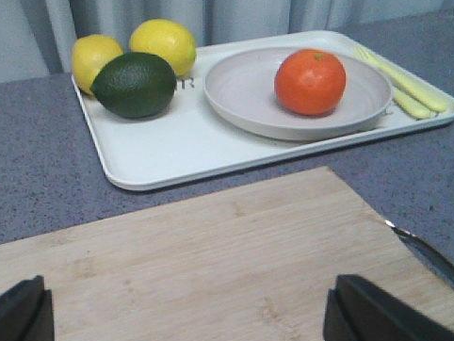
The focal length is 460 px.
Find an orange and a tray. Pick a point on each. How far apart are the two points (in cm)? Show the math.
Orange: at (312, 75), depth ≈ 45.8 cm
Tray: at (186, 144), depth ≈ 46.0 cm
Offset across the image ≈ 14.2 cm
Depth offset = 46.0 − 45.8 = 0.2 cm
Distance = √(offset across the image² + depth offset²) = √(14.2² + 0.2²) = 14.2 cm
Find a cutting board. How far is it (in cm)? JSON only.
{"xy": [190, 301], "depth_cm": 29.3}
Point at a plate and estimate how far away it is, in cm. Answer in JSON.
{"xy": [238, 83], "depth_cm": 56.6}
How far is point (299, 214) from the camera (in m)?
0.358
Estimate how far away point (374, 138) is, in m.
0.455
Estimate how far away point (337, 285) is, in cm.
10.6
